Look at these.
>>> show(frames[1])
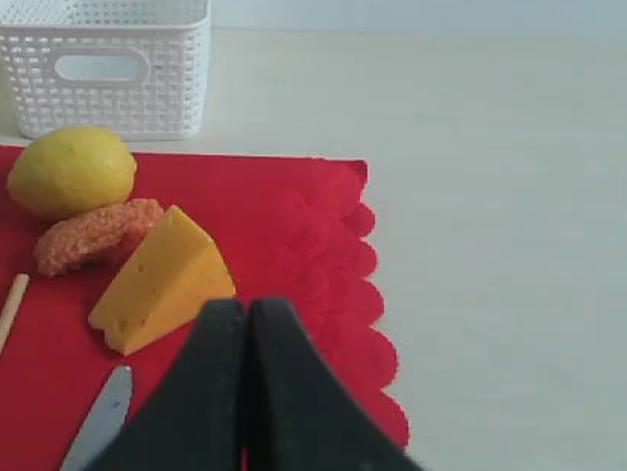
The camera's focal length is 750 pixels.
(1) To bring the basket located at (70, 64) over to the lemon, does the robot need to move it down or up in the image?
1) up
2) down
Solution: 2) down
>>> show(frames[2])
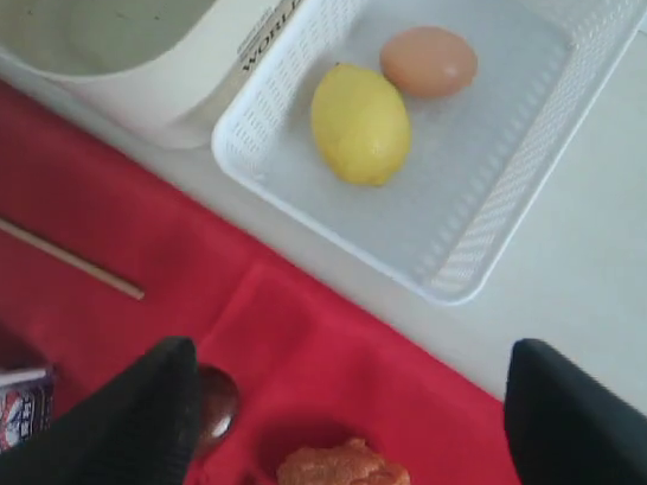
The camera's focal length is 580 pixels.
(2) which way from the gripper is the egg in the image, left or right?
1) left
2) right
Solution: 2) right
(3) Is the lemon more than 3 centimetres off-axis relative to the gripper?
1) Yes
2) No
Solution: 2) No
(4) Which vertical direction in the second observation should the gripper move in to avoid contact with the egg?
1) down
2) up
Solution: 1) down
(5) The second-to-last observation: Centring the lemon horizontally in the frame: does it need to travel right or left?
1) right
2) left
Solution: 1) right
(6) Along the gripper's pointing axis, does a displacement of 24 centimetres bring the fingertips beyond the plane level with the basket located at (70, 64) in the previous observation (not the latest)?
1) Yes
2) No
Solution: 2) No
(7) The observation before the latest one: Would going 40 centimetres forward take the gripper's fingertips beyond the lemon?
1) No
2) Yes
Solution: 2) Yes
